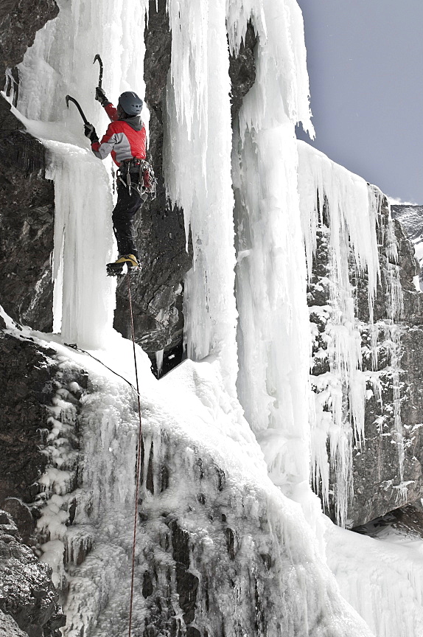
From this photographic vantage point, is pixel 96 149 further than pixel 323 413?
No

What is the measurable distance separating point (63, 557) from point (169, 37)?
5.66 metres

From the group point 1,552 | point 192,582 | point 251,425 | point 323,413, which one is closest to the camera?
point 1,552

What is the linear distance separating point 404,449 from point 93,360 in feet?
30.7

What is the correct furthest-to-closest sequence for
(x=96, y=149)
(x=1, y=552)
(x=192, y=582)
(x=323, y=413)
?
(x=323, y=413) → (x=96, y=149) → (x=192, y=582) → (x=1, y=552)

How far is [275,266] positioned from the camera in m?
9.38

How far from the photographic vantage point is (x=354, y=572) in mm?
10977

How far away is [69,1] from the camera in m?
5.86

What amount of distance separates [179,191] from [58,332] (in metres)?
3.00

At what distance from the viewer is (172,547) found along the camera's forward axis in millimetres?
4274

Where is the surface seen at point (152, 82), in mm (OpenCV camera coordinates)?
(-667, -2656, 7292)

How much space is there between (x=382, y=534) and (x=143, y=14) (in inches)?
406

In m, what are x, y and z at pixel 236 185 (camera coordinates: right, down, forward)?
(0.37, -2.00, 9.76)

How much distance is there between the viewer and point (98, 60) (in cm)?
548

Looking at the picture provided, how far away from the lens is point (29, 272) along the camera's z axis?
5.44 m

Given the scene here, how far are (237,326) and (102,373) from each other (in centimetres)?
508

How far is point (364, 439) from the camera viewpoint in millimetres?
12293

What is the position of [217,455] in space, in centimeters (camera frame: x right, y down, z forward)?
(4, 97, 469)

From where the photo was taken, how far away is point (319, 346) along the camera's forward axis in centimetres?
1242

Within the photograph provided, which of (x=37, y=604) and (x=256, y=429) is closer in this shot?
(x=37, y=604)

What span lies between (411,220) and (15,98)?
118ft

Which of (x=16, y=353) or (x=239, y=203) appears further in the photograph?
(x=239, y=203)

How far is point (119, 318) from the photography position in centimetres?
774
